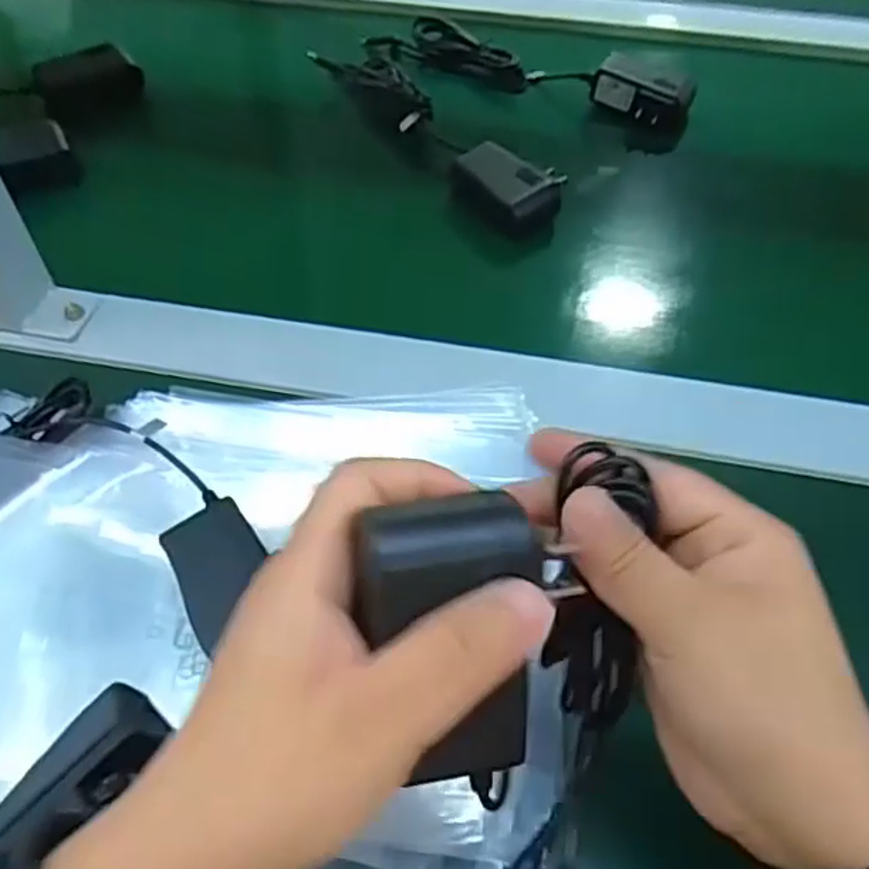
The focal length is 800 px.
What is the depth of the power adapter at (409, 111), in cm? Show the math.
Edge pixels: (306, 52), (554, 217)
Real span ≈ 22.1 cm
Span in the image = √((554 − 306)² + (217 − 52)²) = 298 px
Depth = focal length × real span ÷ span in the image = 800 × 22.1 ÷ 298 = 59.3 cm
